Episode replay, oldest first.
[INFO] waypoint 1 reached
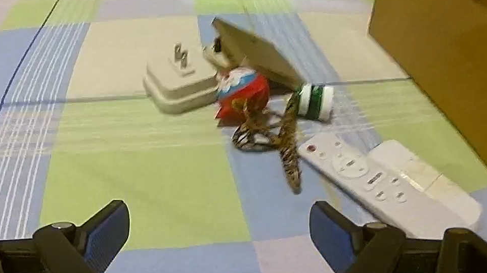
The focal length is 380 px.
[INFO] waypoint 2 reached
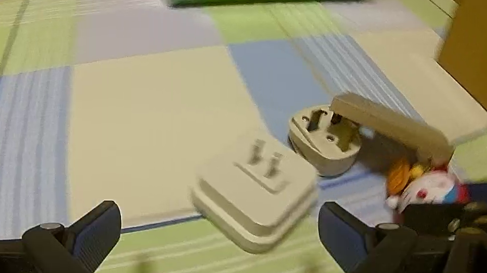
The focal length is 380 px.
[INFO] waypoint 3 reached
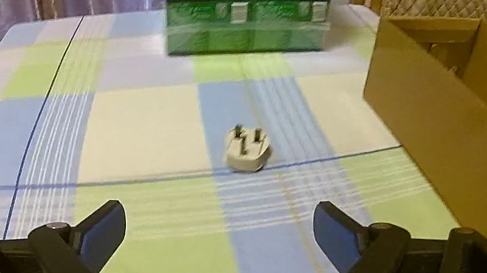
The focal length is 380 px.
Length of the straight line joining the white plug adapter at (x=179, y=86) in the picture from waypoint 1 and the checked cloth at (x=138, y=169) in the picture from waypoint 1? 0.087 m
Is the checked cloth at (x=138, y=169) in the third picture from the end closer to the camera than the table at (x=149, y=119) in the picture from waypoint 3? yes
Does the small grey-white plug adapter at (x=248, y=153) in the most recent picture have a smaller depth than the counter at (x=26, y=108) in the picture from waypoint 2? no
